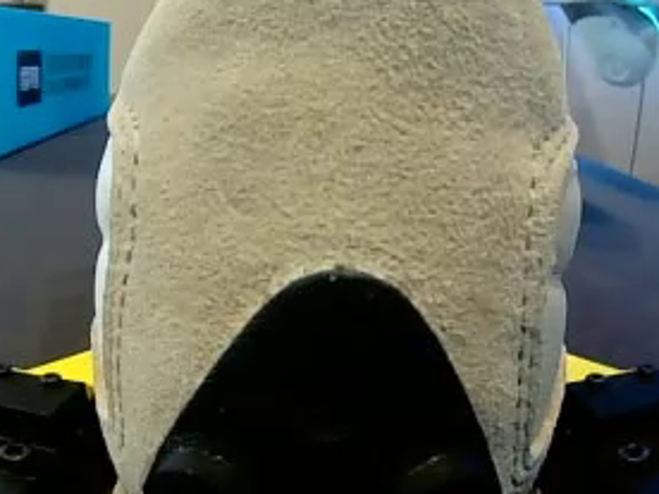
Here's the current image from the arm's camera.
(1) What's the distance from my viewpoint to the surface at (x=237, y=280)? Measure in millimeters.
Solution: 71 mm
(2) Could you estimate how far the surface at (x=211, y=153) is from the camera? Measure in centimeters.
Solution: 7.0 cm
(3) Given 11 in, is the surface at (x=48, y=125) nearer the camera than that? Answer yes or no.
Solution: No
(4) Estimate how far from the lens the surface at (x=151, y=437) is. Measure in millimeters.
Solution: 72 mm
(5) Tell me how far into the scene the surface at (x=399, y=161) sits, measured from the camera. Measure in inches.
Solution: 2.8 in
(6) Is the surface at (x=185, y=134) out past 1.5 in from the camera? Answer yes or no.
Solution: Yes
